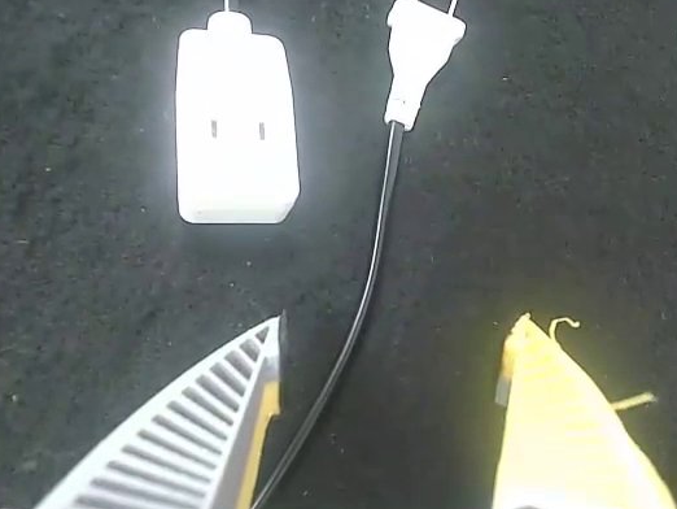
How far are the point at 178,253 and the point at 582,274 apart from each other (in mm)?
128

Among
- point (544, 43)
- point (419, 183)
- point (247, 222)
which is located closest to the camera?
point (247, 222)

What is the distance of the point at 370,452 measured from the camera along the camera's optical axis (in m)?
0.161

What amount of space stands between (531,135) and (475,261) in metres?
0.054

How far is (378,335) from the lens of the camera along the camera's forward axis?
17.0 centimetres

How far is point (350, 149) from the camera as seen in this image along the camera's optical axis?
18.6 centimetres

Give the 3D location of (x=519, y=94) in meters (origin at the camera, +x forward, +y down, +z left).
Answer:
(0.211, -0.057, -0.065)

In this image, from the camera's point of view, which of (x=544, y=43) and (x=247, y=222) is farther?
(x=544, y=43)

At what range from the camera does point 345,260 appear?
0.573ft

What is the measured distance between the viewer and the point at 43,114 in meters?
0.166

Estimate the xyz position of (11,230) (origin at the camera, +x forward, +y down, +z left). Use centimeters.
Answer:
(15.5, -0.6, 8.5)

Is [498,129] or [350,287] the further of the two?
[498,129]

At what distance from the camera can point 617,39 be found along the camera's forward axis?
23.1 centimetres

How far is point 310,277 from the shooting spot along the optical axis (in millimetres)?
170

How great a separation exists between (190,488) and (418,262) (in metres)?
0.111

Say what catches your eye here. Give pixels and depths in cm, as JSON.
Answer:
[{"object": "white outlet socket", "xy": [237, 127], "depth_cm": 14.2}, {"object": "loose plug", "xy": [423, 34], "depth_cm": 19.0}]

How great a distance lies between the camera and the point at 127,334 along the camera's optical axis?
0.154 meters

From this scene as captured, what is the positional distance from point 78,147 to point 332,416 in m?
0.102
